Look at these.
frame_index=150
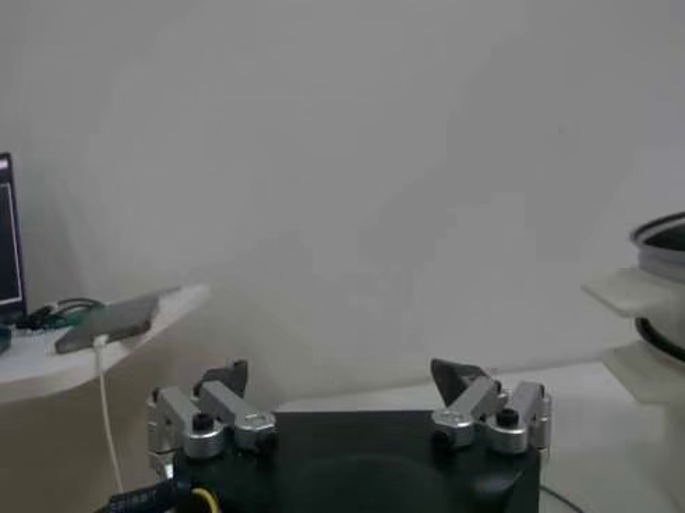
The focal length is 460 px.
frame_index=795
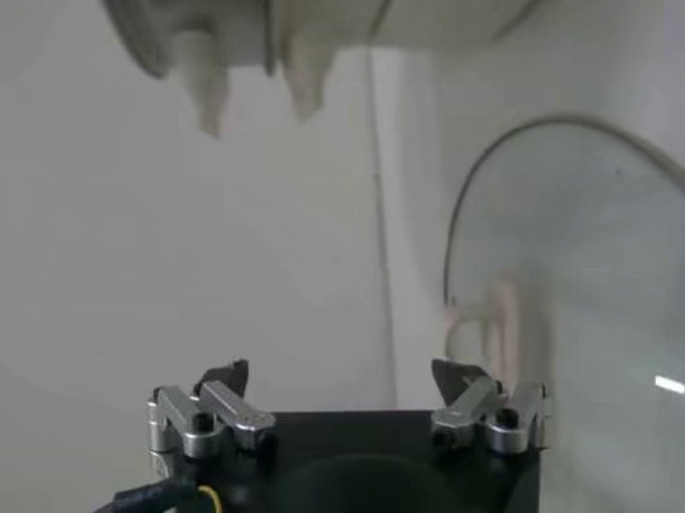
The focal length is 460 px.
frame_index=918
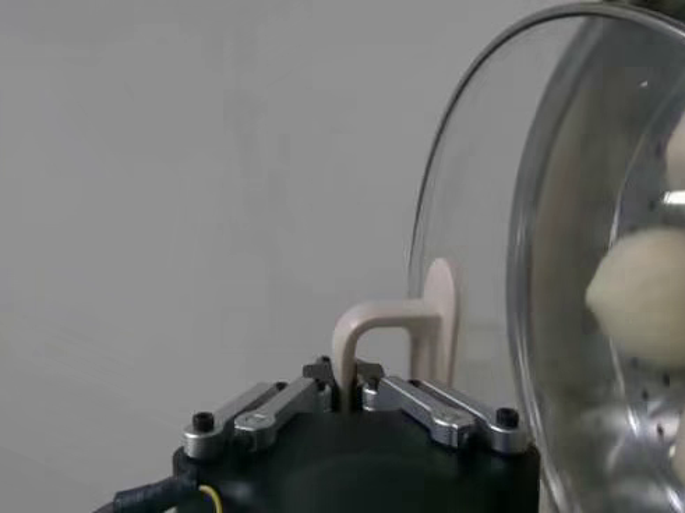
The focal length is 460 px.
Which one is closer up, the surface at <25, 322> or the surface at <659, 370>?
surface at <659, 370>
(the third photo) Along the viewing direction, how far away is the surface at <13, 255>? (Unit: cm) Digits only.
54.4
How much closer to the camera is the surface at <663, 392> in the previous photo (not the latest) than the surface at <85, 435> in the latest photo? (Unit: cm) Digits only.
34.8
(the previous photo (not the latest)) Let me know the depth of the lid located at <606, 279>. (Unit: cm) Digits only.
23.5
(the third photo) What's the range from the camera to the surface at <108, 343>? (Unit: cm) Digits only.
55.3
